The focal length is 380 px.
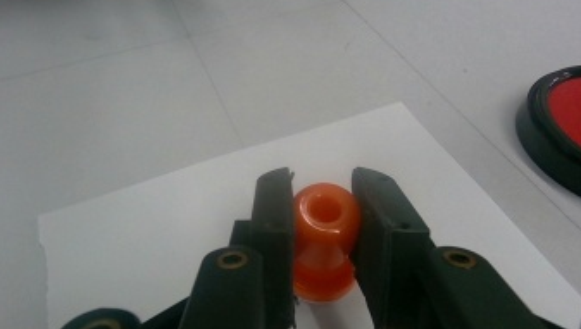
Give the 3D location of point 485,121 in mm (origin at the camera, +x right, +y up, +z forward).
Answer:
(83, 18, 160)

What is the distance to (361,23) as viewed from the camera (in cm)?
20.9

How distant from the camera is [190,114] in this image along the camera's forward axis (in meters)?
0.163

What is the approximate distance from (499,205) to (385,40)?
106 millimetres

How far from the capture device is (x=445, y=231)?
0.412 ft

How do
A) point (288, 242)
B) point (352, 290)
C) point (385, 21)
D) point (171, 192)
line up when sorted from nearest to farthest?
point (288, 242) → point (352, 290) → point (171, 192) → point (385, 21)

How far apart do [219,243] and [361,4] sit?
167 mm

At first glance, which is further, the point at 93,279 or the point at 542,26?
the point at 542,26

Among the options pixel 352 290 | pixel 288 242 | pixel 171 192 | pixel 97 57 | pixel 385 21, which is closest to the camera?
pixel 288 242

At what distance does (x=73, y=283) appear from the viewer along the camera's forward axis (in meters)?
0.113

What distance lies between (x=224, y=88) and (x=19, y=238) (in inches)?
3.88

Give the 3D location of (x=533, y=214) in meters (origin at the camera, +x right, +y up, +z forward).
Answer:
(0.085, -0.018, 0.130)

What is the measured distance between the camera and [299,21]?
20.9cm

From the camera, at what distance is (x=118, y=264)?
4.63 inches

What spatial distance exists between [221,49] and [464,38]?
0.127 metres

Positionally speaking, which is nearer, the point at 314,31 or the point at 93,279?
the point at 93,279

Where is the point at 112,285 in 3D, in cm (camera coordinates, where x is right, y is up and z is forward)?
(-5.5, -3.7, 11.3)

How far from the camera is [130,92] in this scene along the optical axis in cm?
17.2

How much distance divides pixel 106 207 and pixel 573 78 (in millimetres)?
193

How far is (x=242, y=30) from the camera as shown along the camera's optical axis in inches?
8.02

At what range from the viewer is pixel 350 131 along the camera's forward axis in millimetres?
155

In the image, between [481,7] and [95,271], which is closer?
[95,271]

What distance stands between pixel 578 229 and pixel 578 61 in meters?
0.104
